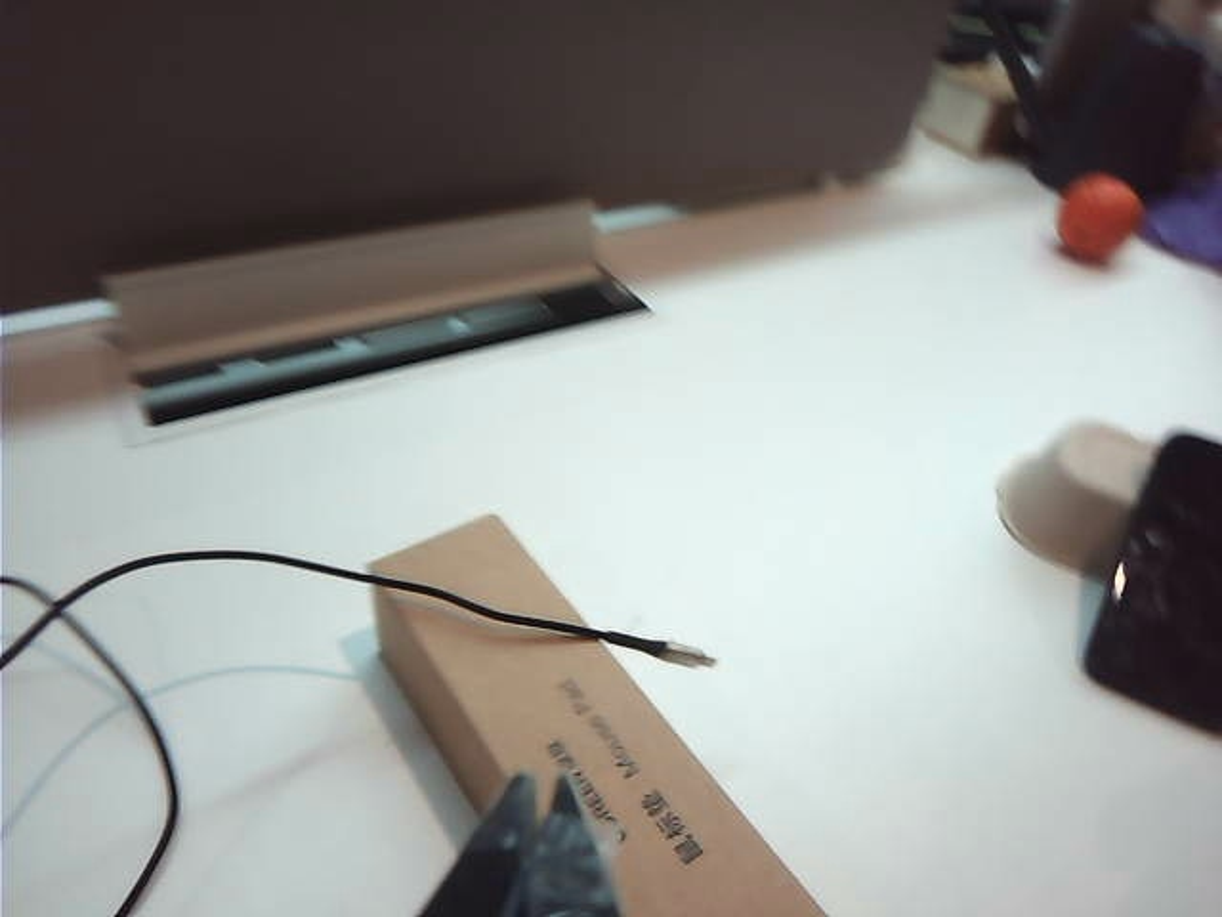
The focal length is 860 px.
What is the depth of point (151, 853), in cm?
34.9
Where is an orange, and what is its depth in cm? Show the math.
Position in the image: (1100, 209)
Edges: (1067, 187), (1122, 242)
Size in pixels = sqrt((1122 - 1067)**2 + (242 - 187)**2) = 78 px
Physical size ~ 7.7 cm
Depth = focal length * physical size / size in pixels = 860 * 7.7 / 78 = 84.9 cm
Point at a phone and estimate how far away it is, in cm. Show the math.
Position in the image: (1156, 639)
Edges: (1153, 465), (1153, 705)
Size in pixels = 705 - 465 = 240 px
Physical size ~ 13.8 cm
Depth = focal length * physical size / size in pixels = 860 * 13.8 / 240 = 49.5 cm
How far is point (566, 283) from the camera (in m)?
0.737
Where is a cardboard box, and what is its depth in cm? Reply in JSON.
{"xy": [510, 698], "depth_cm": 34.5}
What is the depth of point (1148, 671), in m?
0.452
